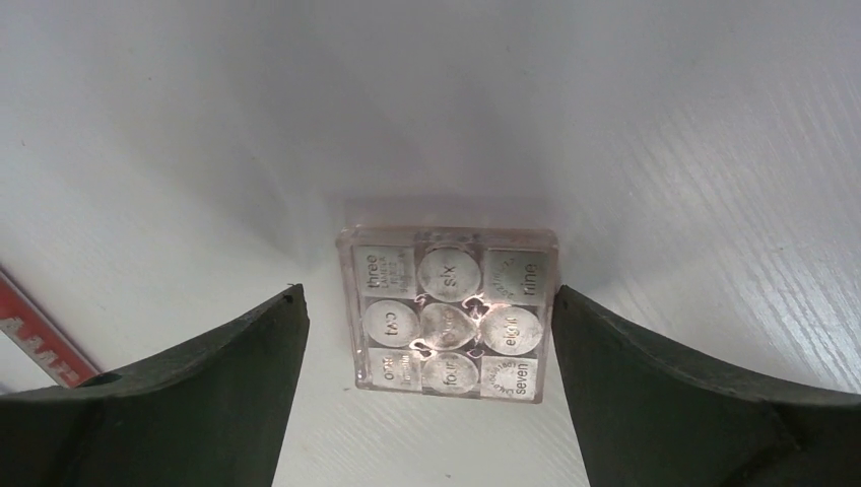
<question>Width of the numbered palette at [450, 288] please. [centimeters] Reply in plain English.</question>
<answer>About 7.1 centimetres across.</answer>
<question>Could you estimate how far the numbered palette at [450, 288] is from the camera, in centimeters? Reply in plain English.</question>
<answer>Approximately 14.5 centimetres.</answer>
